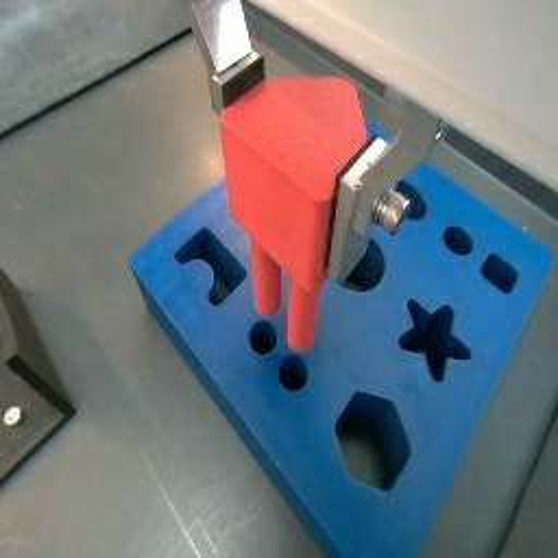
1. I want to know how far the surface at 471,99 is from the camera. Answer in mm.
67 mm
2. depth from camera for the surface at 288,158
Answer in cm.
11.9 cm
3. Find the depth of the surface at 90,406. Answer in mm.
258 mm
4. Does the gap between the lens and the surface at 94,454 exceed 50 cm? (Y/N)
N
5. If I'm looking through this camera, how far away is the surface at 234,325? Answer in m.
0.231 m
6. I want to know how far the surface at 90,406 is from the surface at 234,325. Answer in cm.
12.6 cm
